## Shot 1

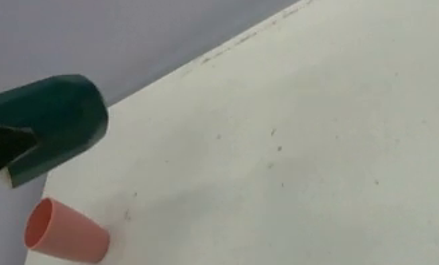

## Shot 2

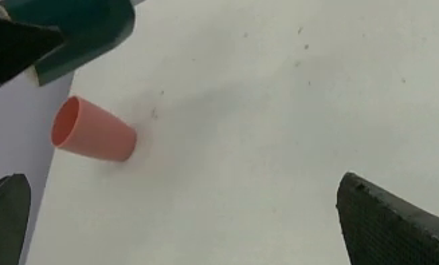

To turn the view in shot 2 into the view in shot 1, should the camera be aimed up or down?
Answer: up
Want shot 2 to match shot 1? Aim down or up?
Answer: up
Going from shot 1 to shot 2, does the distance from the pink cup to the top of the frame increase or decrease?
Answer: decrease
